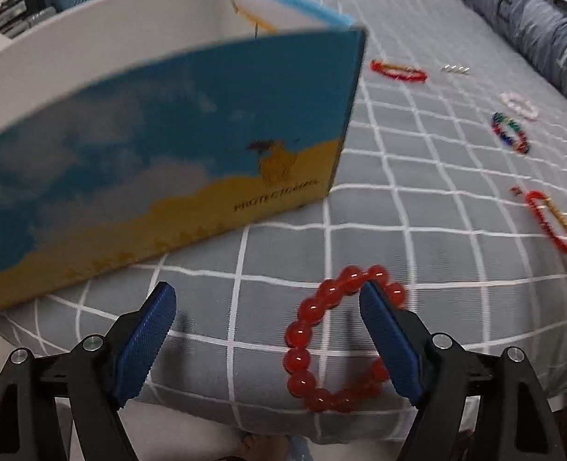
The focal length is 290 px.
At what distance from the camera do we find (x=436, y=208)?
17.6 centimetres

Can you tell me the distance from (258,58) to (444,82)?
338 mm

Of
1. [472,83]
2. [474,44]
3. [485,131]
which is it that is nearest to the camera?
[485,131]

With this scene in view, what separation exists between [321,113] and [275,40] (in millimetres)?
48

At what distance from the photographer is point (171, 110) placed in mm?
90

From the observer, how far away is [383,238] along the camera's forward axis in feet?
0.537

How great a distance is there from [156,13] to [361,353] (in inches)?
13.21

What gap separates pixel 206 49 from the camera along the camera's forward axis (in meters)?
0.076

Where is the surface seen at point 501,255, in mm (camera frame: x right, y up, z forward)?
(149, -19, 153)

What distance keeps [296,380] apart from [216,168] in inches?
4.31

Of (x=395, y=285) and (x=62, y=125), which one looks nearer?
(x=62, y=125)

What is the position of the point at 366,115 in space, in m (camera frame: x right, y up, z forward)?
(0.077, 0.103, 0.236)

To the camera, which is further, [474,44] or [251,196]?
[474,44]

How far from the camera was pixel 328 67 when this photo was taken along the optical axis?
0.341ft

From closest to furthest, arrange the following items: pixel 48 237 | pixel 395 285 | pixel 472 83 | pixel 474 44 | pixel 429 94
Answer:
1. pixel 48 237
2. pixel 395 285
3. pixel 429 94
4. pixel 472 83
5. pixel 474 44

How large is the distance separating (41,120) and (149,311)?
3.04 inches

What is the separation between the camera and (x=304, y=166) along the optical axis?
0.153 metres

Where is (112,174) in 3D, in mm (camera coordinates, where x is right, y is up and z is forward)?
(-70, 22, 100)

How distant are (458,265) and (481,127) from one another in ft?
0.647

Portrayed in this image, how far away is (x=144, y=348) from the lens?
3.19 inches

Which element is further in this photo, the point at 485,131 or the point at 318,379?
the point at 485,131

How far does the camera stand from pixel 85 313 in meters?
0.138

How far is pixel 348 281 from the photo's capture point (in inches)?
5.81
